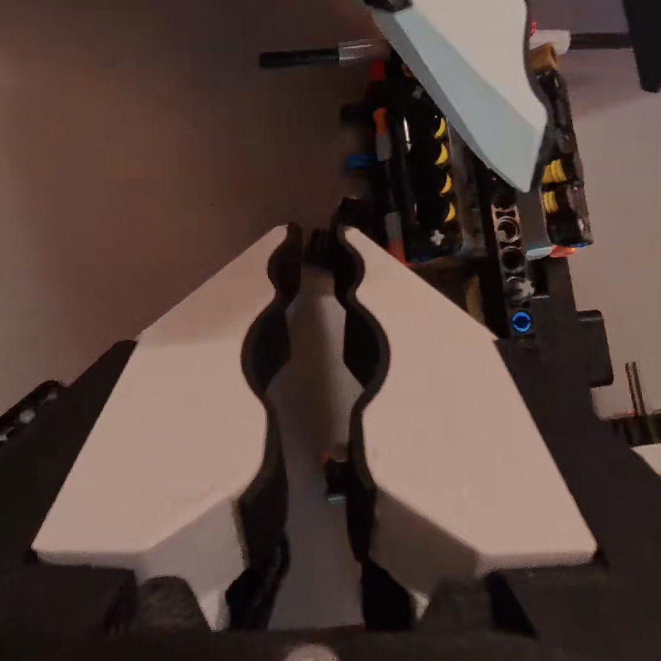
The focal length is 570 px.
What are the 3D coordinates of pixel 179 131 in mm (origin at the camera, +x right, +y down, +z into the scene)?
(-47, -62, 171)

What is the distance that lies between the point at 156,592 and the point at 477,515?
0.121 ft

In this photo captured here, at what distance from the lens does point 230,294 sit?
105 mm

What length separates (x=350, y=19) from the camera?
0.598ft

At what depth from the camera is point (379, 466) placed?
0.075 metres

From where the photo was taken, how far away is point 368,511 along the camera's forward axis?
0.244 feet

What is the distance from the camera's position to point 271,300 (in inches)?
4.06

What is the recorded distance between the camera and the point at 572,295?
168mm

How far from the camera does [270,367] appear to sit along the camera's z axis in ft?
0.346

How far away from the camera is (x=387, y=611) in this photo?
0.549 ft

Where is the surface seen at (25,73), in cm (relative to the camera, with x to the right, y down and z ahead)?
(-9.3, -7.8, 16.4)

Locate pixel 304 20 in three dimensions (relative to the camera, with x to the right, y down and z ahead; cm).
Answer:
(-0.9, -10.3, 18.0)

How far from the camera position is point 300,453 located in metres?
0.169
